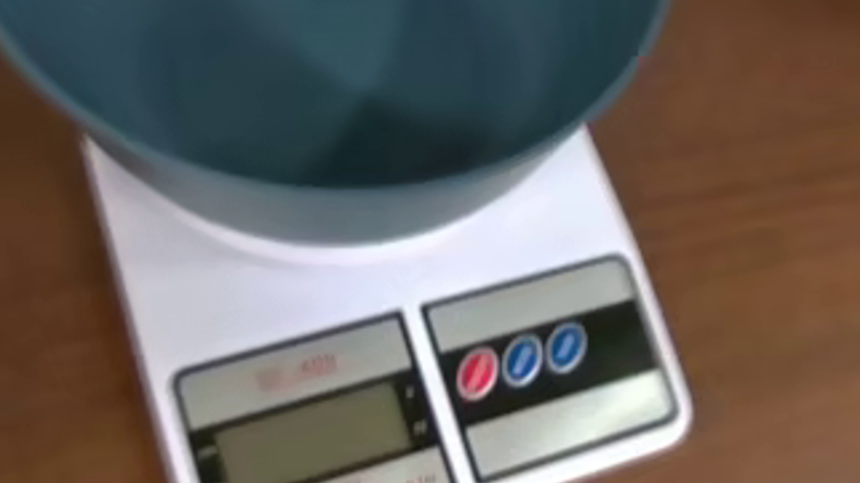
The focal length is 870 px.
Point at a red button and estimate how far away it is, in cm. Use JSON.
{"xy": [476, 374], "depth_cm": 26.3}
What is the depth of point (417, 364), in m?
0.26
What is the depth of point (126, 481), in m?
0.25
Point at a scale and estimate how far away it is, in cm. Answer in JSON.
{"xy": [409, 380], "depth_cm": 25.8}
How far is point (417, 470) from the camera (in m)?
0.25
